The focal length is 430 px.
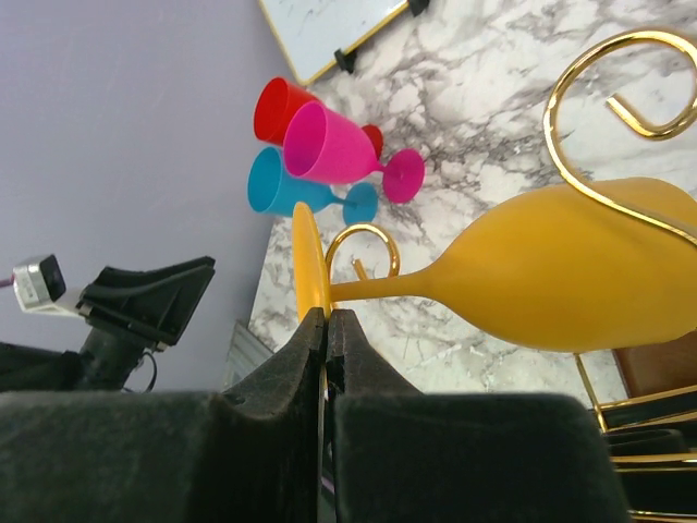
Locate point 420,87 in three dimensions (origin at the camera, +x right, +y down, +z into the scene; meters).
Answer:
(0.094, -0.236, 0.574)

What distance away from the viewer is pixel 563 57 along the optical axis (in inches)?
16.92

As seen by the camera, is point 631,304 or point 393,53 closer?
point 631,304

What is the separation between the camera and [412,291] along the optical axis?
0.603 ft

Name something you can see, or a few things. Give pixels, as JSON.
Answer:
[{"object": "small copper curl", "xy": [359, 251]}, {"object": "larger spiral", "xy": [553, 118]}, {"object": "yellow wine glass", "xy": [566, 278]}]

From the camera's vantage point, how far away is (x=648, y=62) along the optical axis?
373mm

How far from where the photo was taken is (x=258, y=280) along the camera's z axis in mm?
887

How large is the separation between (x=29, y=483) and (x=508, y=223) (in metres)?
0.176

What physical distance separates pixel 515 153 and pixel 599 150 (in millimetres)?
85

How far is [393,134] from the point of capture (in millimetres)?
602

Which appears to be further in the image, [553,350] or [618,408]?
[618,408]

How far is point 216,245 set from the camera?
80.9 centimetres

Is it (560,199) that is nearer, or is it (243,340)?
(560,199)

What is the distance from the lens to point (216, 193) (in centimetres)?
78.2

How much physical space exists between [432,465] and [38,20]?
766 mm

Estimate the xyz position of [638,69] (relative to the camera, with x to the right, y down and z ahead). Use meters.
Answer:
(0.257, -0.173, 0.378)

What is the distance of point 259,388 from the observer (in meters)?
0.081

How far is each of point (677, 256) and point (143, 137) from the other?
72.2cm
